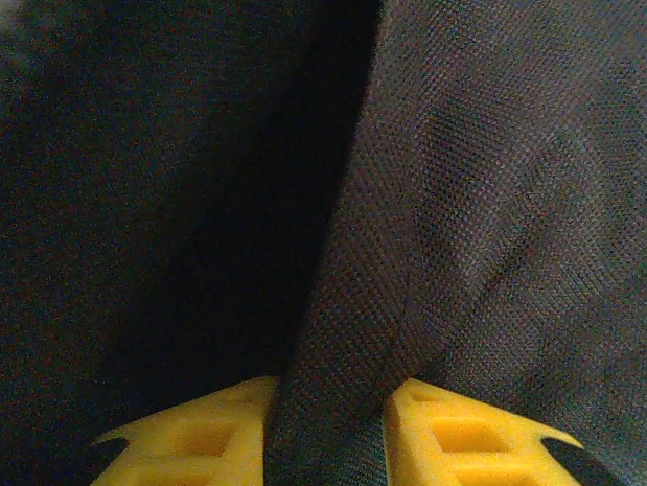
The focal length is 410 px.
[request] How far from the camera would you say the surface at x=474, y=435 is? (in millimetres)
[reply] 71 mm.
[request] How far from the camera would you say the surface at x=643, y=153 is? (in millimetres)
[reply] 113 mm.
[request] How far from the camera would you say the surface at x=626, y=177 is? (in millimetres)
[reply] 112 mm.
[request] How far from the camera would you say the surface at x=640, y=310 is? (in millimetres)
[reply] 112 mm.
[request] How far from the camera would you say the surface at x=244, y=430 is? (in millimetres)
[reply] 67 mm.
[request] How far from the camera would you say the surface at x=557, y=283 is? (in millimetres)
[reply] 106 mm.
